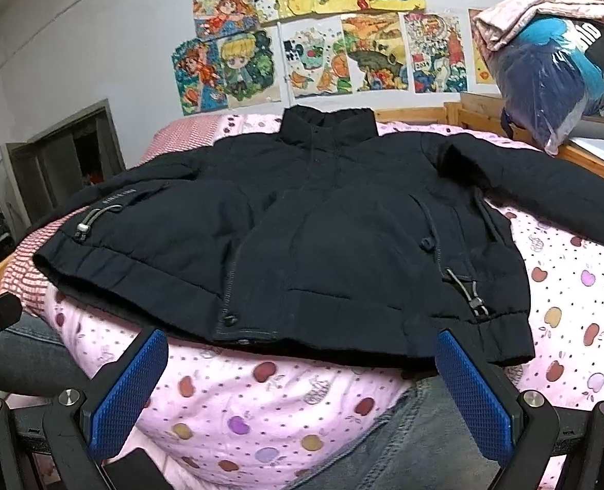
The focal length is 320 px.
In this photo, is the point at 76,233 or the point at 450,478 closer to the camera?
the point at 450,478

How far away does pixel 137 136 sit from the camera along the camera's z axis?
58.69 inches

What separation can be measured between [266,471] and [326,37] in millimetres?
1439

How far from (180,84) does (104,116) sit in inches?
21.55

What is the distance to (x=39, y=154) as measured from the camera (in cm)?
162.5

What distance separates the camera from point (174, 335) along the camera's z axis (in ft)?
0.742

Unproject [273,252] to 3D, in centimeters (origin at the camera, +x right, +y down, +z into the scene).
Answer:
(-2.3, 0.6, 25.2)

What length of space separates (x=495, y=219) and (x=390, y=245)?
0.387ft

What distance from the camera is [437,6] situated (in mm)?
1000

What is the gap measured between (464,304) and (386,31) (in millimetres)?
1333

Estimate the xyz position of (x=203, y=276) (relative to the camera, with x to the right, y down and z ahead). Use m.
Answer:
(-0.076, 0.024, 0.240)

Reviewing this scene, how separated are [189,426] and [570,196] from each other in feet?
1.449

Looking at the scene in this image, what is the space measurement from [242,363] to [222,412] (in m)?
0.044

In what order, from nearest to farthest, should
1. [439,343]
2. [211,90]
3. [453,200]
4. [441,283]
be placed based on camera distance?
1. [439,343]
2. [441,283]
3. [453,200]
4. [211,90]

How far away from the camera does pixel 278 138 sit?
2.320 ft

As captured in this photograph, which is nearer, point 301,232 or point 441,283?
point 441,283

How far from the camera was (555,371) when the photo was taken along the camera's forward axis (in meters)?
0.165

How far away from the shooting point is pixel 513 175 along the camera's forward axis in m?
0.319

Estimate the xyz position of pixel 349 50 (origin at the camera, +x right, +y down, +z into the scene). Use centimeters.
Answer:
(20.6, -83.1, 117.1)

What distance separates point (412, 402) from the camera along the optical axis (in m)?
0.180

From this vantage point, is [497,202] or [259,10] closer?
[497,202]

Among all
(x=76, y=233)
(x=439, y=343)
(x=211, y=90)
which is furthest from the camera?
(x=211, y=90)

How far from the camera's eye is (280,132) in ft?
2.394
